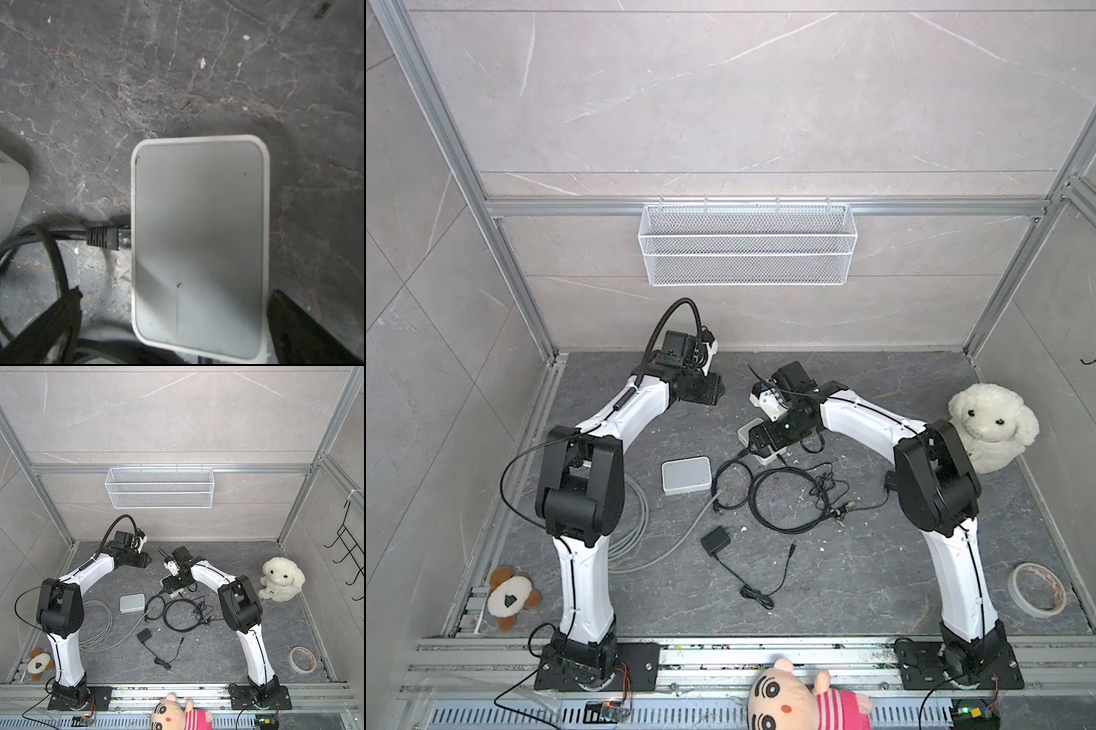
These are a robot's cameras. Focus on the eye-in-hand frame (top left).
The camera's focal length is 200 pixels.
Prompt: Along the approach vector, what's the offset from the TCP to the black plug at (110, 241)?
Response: 0.039 m

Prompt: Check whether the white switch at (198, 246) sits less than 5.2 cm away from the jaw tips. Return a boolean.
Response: true

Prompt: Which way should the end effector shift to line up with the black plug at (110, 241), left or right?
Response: left

